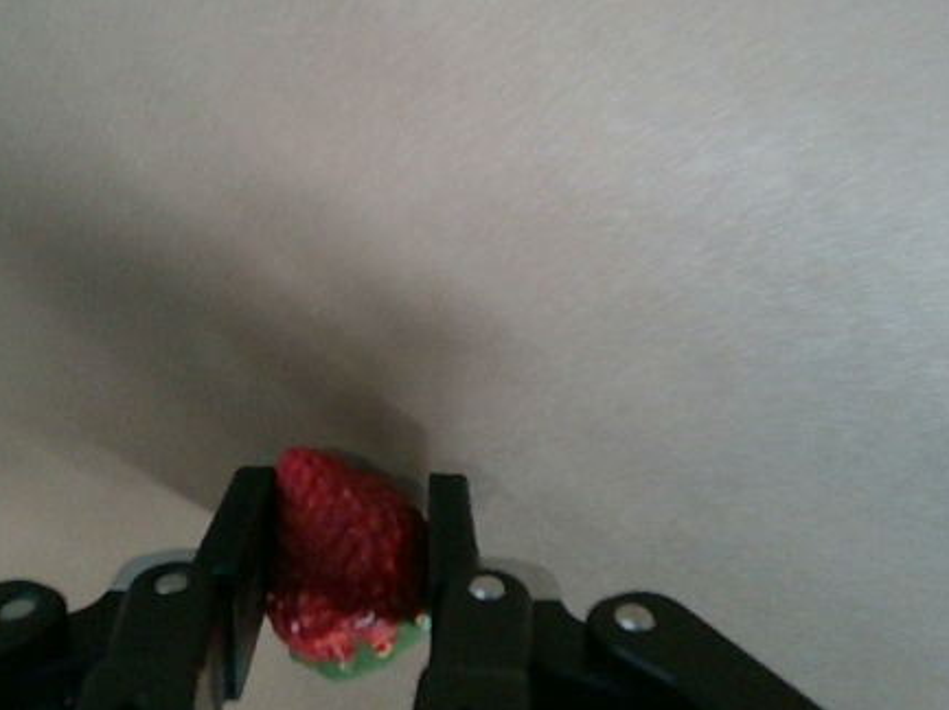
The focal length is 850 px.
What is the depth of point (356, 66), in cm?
14.6
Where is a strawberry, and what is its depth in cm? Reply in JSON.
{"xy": [345, 557], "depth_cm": 14.5}
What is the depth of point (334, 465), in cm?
15.5
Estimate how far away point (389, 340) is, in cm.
15.8
